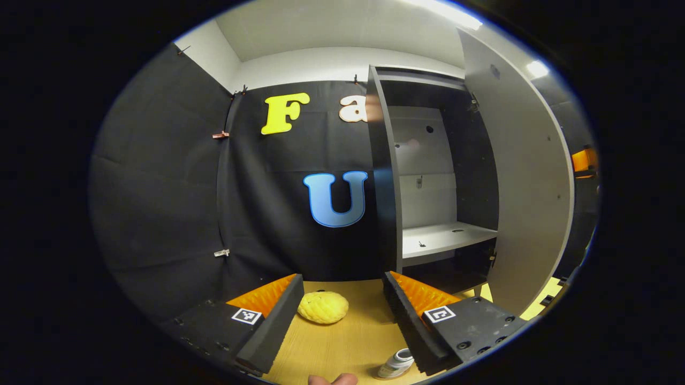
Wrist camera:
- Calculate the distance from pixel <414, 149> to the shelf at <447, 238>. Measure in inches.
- 17.6 in
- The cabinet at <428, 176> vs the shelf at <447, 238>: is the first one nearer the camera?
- No
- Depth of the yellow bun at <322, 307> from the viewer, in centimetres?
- 45.3 cm
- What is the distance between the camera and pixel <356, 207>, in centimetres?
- 82.5 cm
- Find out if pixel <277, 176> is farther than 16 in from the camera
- Yes
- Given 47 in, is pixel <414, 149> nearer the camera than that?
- Yes
